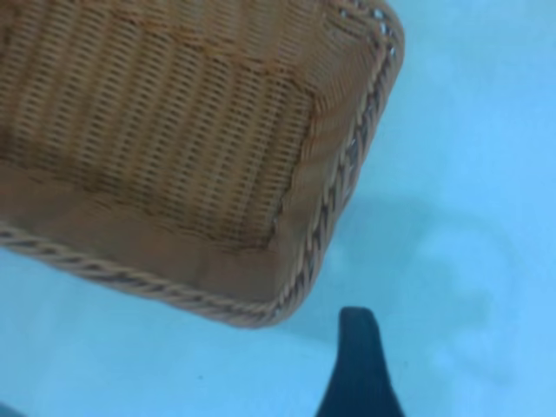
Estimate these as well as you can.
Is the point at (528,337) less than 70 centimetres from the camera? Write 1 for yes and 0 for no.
1
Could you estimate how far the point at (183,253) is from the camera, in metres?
0.336 metres
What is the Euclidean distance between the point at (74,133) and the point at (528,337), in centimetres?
34.8 centimetres
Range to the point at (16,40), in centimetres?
36.7 centimetres
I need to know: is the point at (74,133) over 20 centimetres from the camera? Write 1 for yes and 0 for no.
1
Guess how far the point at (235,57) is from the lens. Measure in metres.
0.364 metres
